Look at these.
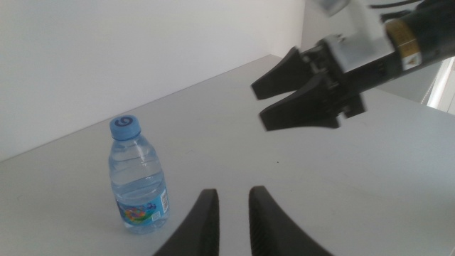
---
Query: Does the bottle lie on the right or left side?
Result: left
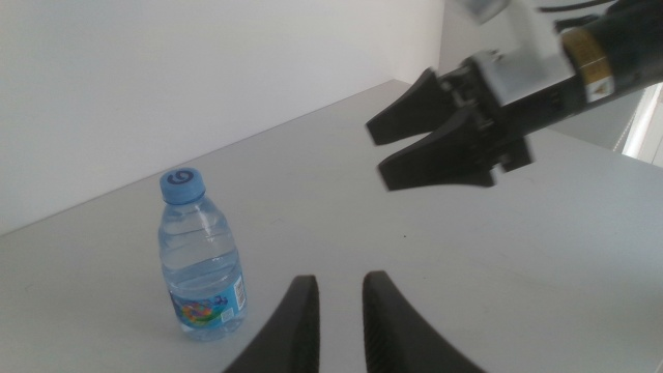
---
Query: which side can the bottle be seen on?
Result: left
